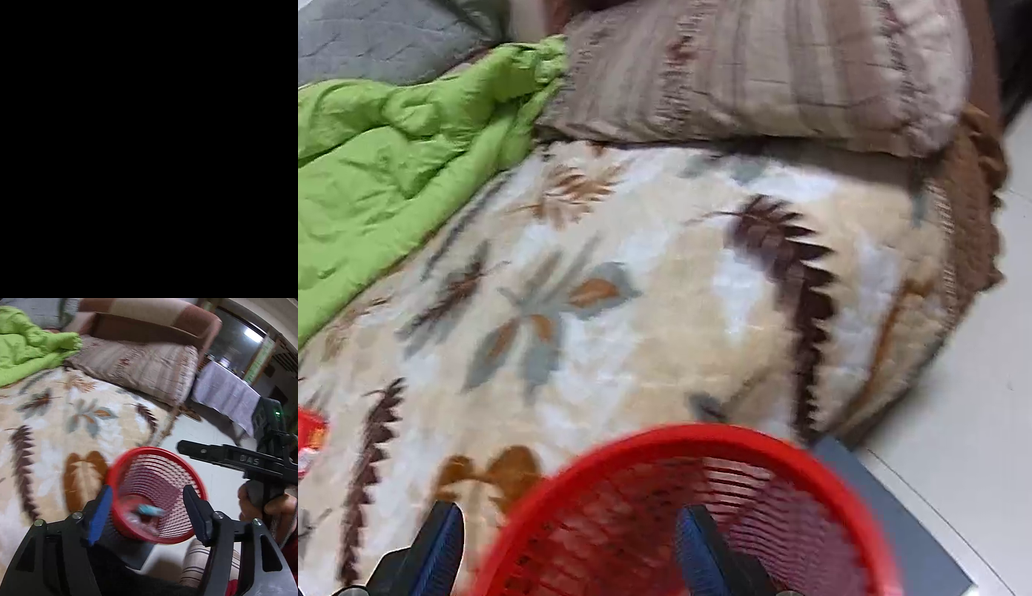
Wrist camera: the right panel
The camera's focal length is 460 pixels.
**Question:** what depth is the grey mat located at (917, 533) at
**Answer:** 0.302 m

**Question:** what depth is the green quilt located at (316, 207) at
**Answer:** 0.641 m

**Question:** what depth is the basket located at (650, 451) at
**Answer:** 0.222 m

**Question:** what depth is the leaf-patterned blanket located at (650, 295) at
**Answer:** 0.318 m

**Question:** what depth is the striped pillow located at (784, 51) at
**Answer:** 0.332 m

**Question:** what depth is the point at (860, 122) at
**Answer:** 0.302 m

